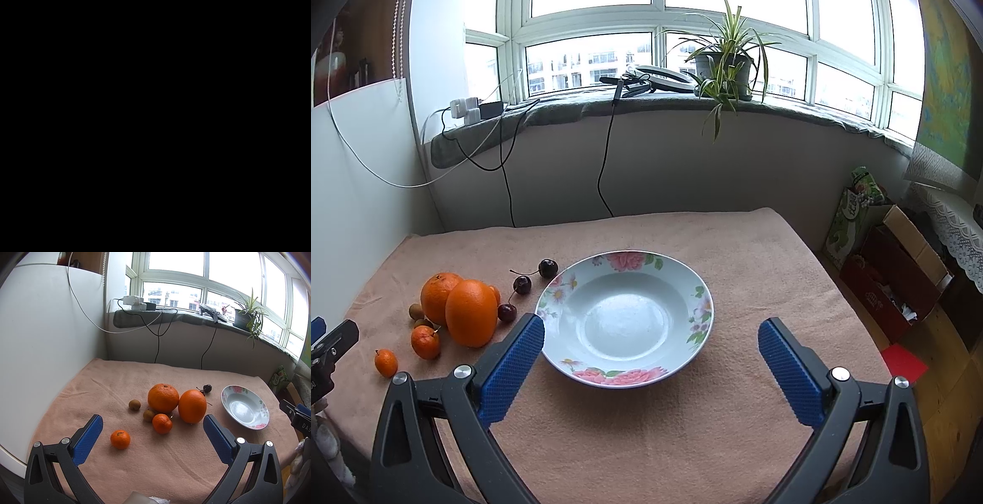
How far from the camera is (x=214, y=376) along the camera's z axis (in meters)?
0.421

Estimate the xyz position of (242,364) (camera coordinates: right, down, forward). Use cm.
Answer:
(53.3, -9.7, 56.4)

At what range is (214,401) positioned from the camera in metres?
0.313

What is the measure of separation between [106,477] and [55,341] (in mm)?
345

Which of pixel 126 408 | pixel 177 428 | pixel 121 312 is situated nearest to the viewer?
pixel 177 428

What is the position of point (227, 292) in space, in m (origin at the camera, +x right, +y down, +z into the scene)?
(0.833, -0.987, 0.855)

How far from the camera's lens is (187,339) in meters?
0.523

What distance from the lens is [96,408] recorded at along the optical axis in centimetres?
26.7

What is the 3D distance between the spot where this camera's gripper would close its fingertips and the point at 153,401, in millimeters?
127

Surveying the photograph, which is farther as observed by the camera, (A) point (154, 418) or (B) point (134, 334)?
(B) point (134, 334)

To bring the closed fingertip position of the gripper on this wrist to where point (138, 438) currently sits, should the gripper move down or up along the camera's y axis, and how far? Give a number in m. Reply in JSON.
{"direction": "down", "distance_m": 0.079}

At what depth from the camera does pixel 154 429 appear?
0.774 ft

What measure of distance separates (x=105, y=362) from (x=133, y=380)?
0.567ft

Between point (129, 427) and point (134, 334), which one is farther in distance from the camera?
point (134, 334)

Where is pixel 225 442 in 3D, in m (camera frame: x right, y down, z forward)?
(0.051, 0.043, 0.064)

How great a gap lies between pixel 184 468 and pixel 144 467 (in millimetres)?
71

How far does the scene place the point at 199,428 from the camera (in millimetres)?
240

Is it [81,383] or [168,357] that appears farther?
[168,357]

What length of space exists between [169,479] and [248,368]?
2.462 feet

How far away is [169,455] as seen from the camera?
189 mm

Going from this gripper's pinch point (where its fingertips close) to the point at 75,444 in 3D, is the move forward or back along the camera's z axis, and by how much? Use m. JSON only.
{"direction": "back", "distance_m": 0.070}

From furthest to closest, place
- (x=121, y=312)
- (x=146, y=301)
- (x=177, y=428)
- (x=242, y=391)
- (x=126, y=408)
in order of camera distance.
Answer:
(x=146, y=301) → (x=121, y=312) → (x=242, y=391) → (x=126, y=408) → (x=177, y=428)

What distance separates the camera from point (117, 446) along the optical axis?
184 mm

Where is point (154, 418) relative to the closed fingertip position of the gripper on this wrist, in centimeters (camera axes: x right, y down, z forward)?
(0.2, 3.9, 9.6)

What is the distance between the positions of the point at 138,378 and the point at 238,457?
0.353m

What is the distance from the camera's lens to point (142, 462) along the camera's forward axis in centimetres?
17.6

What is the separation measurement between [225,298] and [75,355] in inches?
59.40
